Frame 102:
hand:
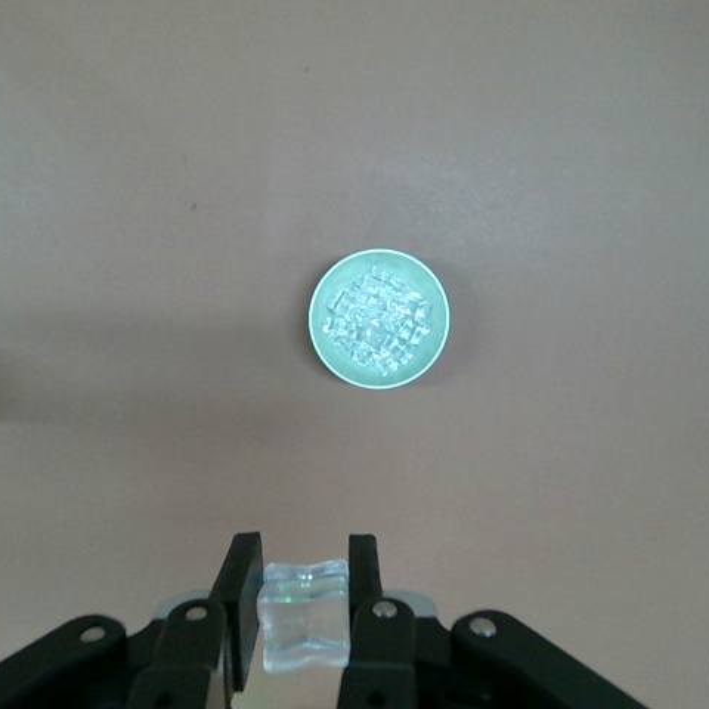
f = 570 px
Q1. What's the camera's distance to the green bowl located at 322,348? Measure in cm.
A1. 57.3 cm

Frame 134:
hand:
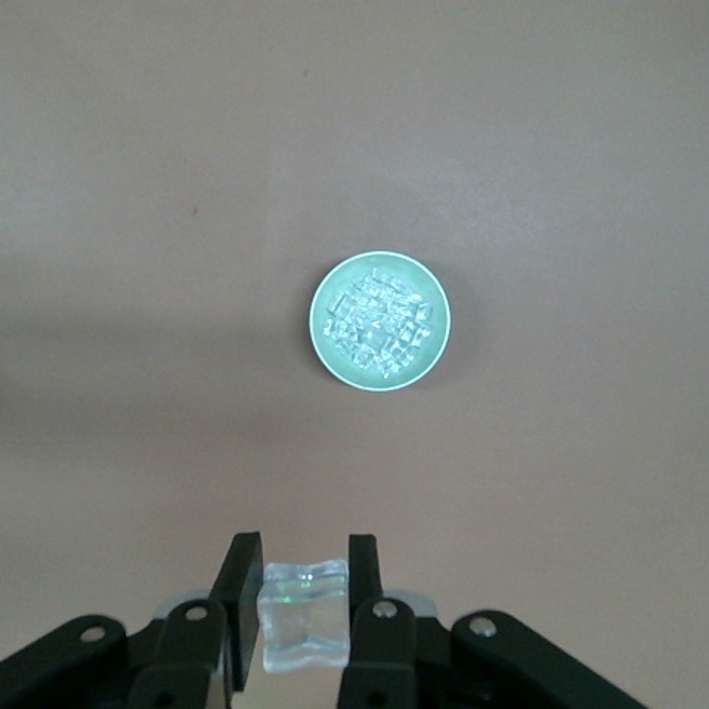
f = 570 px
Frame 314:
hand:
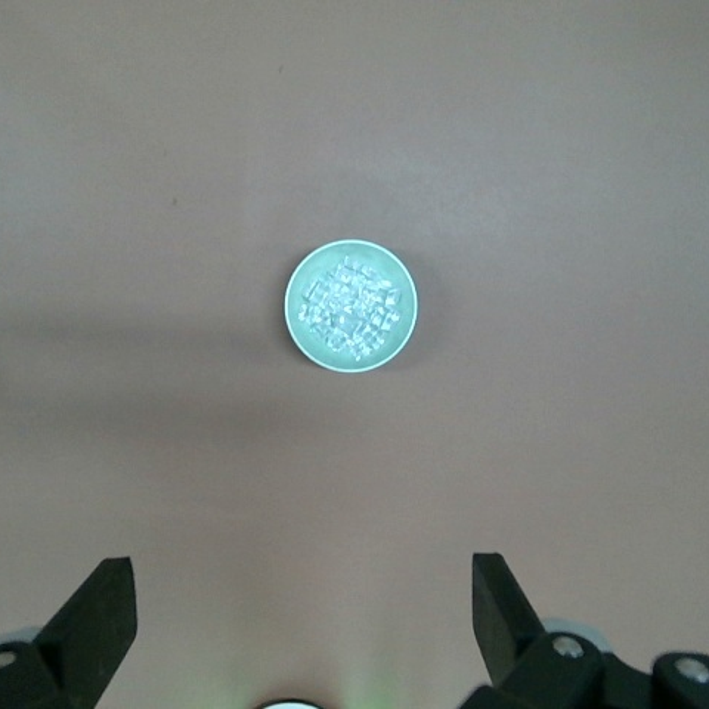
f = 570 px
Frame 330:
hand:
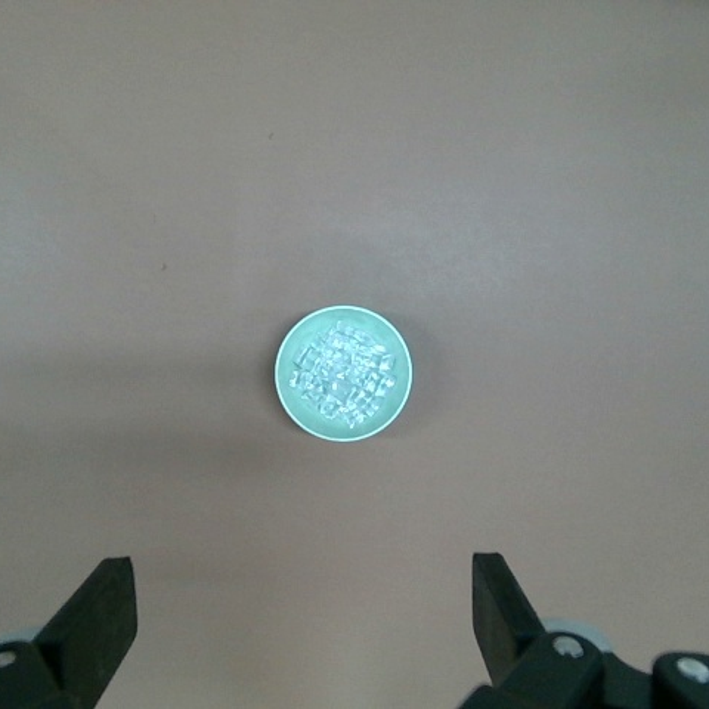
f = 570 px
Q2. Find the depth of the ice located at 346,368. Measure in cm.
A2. 59.9 cm

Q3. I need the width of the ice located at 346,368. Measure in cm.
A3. 9.7 cm

